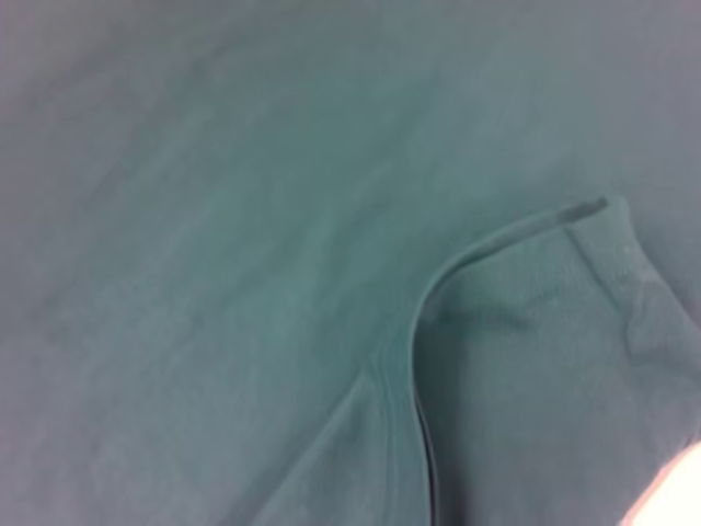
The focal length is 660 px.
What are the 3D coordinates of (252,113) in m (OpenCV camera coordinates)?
(-0.039, -0.057, 0.251)

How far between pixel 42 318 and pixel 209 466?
0.072 m

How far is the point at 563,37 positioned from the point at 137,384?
0.714ft

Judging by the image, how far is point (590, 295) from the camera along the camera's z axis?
9.36 inches

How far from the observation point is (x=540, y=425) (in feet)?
0.715

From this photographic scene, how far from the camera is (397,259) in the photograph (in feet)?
0.769

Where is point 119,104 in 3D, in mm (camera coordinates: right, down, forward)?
(-87, -59, 246)

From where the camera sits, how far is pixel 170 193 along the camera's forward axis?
235 mm

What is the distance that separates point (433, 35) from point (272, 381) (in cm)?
15.7

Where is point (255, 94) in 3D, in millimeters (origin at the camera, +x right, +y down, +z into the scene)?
(-39, -65, 255)

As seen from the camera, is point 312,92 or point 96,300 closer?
point 96,300

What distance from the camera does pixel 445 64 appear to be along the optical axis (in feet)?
0.887

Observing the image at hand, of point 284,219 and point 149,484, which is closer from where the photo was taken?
point 149,484

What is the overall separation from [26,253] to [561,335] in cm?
18.2

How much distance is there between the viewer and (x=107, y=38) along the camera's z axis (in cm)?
25.7

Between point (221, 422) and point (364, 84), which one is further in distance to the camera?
point (364, 84)

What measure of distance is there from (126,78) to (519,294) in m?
0.165

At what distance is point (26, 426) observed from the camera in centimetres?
20.1

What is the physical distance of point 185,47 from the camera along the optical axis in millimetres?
259

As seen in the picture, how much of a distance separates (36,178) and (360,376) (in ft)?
0.430

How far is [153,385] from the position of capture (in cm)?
20.9
